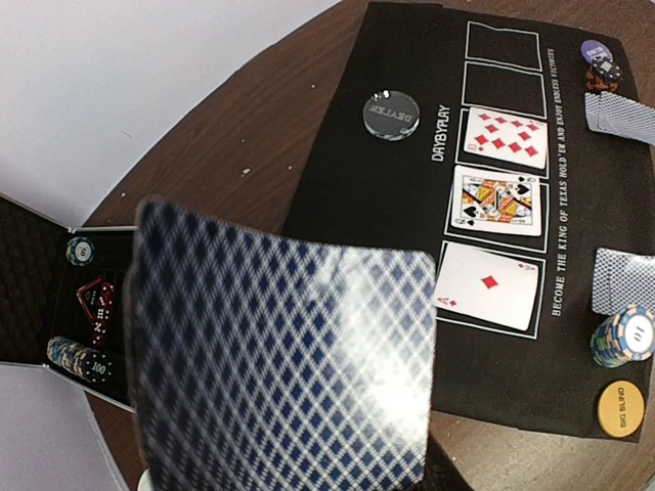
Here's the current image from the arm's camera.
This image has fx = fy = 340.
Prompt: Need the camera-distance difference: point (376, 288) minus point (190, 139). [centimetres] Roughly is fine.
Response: Approx. -36 cm

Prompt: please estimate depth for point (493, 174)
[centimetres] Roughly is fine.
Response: Approx. 30 cm

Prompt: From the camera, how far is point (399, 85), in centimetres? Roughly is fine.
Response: Approx. 36 cm

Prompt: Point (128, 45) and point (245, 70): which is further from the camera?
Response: Point (245, 70)

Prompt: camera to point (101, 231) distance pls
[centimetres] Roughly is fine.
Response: Approx. 38 cm

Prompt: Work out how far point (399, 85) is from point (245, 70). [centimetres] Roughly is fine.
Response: Approx. 24 cm

